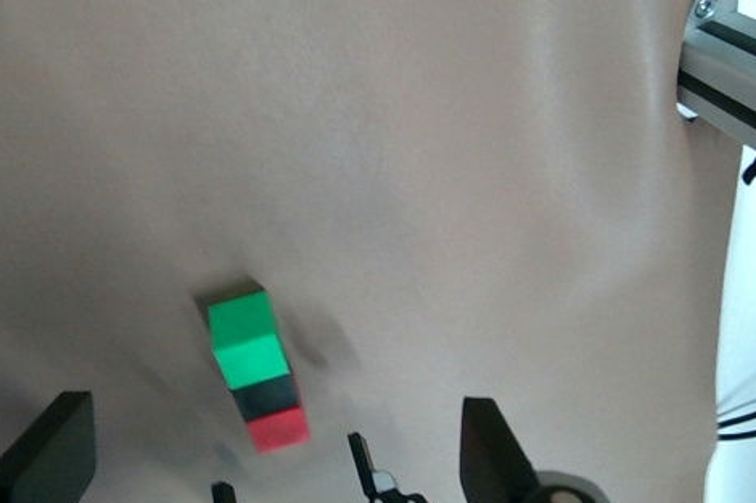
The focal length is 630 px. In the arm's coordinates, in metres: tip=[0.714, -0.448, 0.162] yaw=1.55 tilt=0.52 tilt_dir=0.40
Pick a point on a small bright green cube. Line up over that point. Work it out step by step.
Small bright green cube: pixel (242, 325)
Spot straight below the gripper: (214, 154)
Error right in the image ≈ 0.003 m
Error up in the image ≈ -0.097 m
Image right, in the arm's axes = (cos(yaw), sin(yaw)) = (cos(1.55), sin(1.55)) = (0.021, 1.000)
Image up, in the arm's axes = (-sin(yaw), cos(yaw)) = (-1.000, 0.021)
Move = error right * image right + error up * image up = 0.003 * (0.021, 1.000) + (-0.097) * (-1.000, 0.021) = (0.097, 0.001) m
New position = tip + move = (0.714, -0.448) + (0.097, 0.001) = (0.811, -0.447) m
Distance to move = sqrt(0.097^2 + 0.001^2) = 0.097 m
Lined up to begin with (within 0.02 m)? 0.097 >= 0.02, so no
